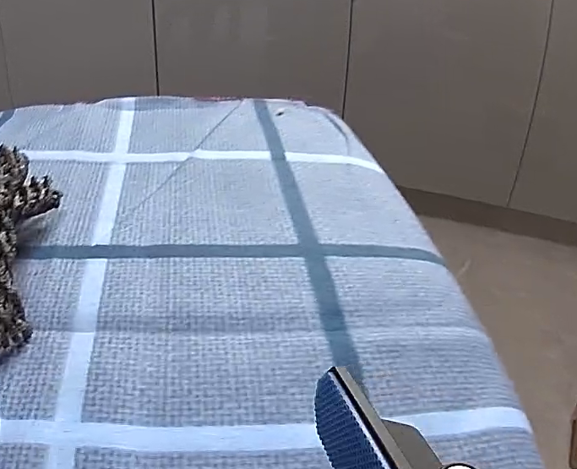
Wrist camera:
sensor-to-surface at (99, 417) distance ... 0.168 meters
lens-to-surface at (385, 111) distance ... 1.097 meters
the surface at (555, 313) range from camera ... 1.017 meters
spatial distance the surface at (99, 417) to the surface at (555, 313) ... 1.076 meters
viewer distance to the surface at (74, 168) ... 0.308 meters
